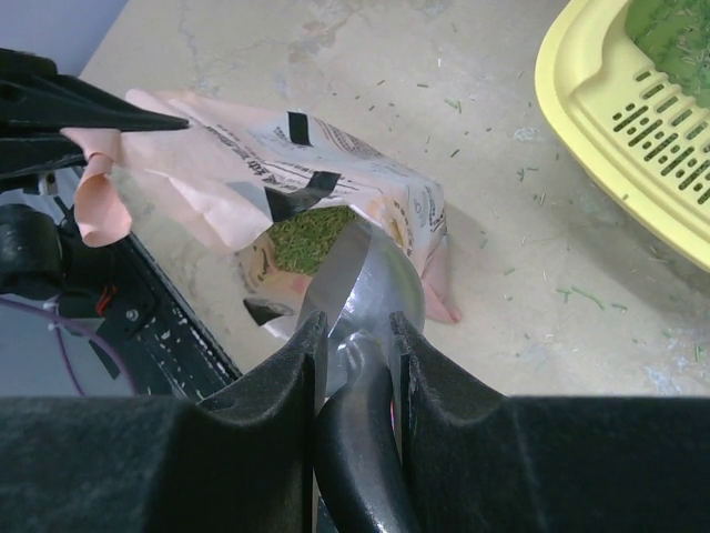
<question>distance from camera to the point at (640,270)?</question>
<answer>352 mm.</answer>
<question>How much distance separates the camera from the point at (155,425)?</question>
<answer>34 mm.</answer>
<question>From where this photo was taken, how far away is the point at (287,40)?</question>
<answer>489 mm.</answer>
